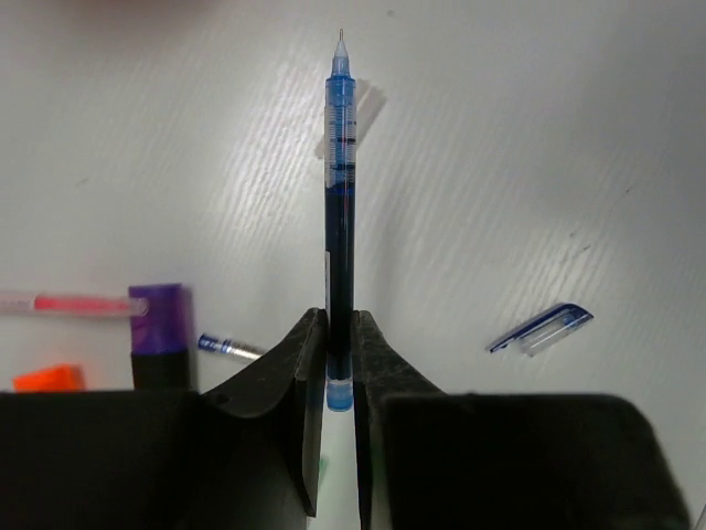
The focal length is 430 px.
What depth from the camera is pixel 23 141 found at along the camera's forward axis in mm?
217

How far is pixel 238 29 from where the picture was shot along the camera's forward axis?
0.216m

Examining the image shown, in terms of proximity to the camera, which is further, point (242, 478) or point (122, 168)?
point (122, 168)

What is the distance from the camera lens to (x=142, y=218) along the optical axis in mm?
215

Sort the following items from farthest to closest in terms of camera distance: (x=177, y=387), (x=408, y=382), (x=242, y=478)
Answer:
1. (x=177, y=387)
2. (x=408, y=382)
3. (x=242, y=478)

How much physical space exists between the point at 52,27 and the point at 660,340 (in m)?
0.342

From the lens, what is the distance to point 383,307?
0.213 m

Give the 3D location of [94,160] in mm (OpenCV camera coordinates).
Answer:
(-132, -56, 216)

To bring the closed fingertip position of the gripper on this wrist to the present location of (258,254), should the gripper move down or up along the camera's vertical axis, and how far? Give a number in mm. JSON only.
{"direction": "up", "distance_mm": 25}

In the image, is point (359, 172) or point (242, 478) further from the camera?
point (359, 172)

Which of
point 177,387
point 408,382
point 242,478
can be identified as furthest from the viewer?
point 177,387

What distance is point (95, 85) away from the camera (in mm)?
217

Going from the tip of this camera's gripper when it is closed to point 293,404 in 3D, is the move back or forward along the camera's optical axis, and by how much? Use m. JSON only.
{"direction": "back", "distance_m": 0.072}

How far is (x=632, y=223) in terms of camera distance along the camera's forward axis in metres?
0.210

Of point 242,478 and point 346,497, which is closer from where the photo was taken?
point 242,478

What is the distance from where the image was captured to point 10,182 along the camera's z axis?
8.54 inches

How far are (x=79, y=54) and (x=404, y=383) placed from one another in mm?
240

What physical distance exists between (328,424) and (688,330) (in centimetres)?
18.3

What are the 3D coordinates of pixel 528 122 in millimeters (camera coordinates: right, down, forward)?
(85, -74, 212)

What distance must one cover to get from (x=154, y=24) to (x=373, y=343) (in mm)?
209

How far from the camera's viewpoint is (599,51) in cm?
21.2

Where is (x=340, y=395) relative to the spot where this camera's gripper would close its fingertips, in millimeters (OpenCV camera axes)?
(0, 27, 2)

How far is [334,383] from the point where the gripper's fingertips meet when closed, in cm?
2.3

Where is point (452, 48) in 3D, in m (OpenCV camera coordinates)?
(0.048, -0.111, 0.213)

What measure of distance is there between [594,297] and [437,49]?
0.145 metres

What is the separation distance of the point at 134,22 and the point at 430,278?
198 mm

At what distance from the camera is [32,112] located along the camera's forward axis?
0.712 feet
